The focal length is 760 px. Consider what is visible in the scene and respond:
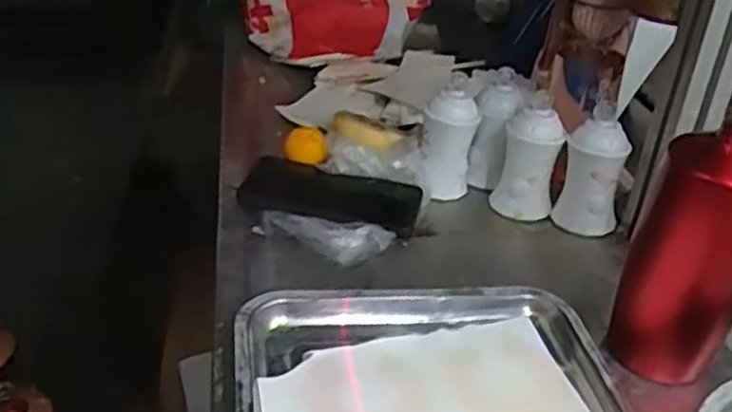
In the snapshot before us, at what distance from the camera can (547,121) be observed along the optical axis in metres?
0.699

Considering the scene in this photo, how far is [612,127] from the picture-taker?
0.679m

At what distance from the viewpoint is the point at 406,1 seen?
3.365 ft

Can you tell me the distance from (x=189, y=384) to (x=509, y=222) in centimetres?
71.4

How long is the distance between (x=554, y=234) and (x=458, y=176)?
108 mm

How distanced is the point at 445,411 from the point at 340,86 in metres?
0.530

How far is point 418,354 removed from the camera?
1.752ft

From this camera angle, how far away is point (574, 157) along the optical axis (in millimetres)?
700

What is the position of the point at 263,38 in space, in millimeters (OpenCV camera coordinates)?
(-137, -224, 1012)

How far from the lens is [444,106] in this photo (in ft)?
2.343

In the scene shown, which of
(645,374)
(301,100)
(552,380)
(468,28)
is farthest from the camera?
(468,28)

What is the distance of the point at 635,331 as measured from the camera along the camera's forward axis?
0.554m

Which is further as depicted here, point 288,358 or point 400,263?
point 400,263

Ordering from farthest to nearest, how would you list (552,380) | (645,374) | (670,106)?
(670,106) > (645,374) > (552,380)

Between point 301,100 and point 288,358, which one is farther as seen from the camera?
point 301,100

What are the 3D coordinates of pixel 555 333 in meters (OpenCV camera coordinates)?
(0.142, 0.096, 0.569)

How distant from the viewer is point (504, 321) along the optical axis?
575 millimetres

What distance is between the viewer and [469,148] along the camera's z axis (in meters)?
0.754

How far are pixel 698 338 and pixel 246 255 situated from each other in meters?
0.355

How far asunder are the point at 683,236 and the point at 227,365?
12.51 inches

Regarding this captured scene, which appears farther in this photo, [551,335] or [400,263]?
[400,263]

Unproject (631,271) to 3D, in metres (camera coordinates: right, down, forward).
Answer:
(0.193, 0.047, 0.549)

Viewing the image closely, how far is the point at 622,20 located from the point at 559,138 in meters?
0.144
